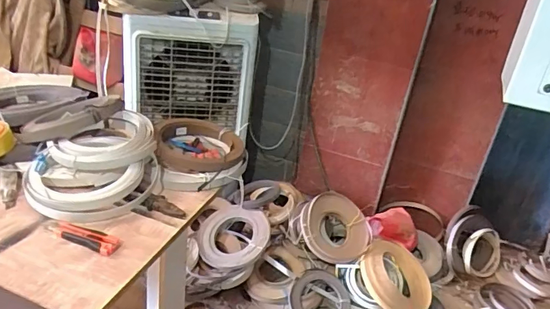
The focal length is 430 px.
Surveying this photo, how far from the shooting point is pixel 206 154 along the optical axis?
1.039 m

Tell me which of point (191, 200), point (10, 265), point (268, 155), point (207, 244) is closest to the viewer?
point (10, 265)

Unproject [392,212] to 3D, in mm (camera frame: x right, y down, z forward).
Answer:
(532, 262, 1921)

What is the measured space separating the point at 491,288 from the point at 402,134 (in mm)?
781

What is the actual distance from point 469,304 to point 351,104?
96.9cm

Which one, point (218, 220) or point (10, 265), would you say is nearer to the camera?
point (10, 265)

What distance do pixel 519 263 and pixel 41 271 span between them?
1.973m

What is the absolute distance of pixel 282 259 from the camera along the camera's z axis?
1.777 meters

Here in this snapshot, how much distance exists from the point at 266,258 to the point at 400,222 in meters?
0.601

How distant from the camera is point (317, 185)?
2085mm

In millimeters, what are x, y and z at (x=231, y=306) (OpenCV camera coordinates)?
(-170, 587, 1647)

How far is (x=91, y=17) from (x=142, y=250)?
6.969 feet

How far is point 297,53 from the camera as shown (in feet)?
6.786

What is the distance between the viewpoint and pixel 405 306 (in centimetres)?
163.6

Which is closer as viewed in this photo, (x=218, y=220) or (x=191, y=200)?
(x=191, y=200)

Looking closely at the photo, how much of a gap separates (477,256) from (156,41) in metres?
1.746

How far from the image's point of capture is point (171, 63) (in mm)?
1919

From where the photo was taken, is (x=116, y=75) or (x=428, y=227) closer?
(x=428, y=227)

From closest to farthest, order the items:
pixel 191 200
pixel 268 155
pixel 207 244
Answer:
pixel 191 200, pixel 207 244, pixel 268 155

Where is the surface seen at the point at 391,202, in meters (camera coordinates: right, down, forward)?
(0.562, 0.231, 2.063)

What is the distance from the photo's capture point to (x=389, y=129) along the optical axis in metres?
1.846

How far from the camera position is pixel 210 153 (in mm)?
1038

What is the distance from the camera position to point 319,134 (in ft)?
6.578
